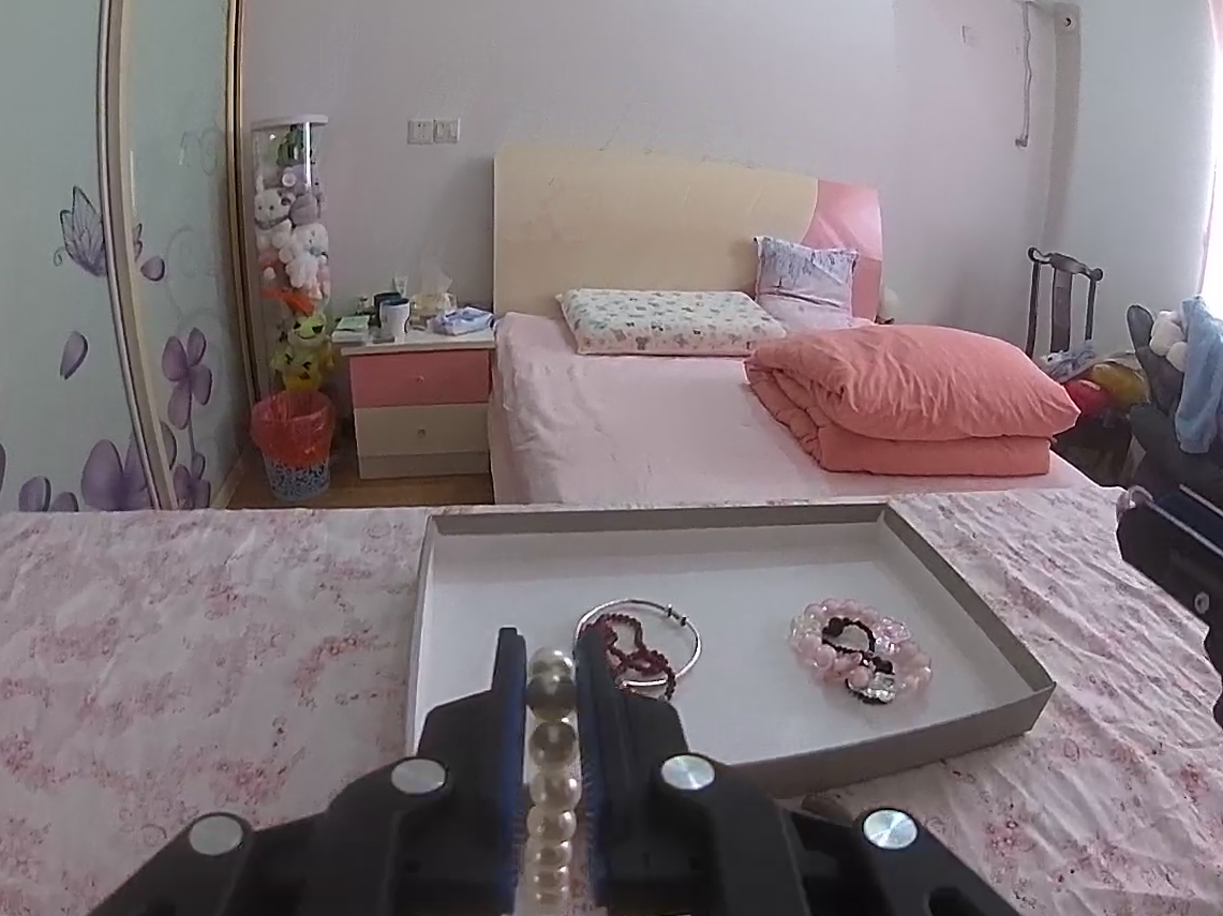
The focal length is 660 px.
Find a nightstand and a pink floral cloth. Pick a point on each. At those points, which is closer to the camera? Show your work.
Nightstand: at (419, 389), depth ~ 197.5 cm
Pink floral cloth: at (98, 685), depth ~ 29.2 cm
Comparison: 29.2 < 197.5
Answer: pink floral cloth
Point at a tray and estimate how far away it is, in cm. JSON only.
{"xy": [741, 568], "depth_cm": 41.9}
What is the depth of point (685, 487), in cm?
118.4
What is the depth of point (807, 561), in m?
0.424
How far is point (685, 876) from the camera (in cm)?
6.2
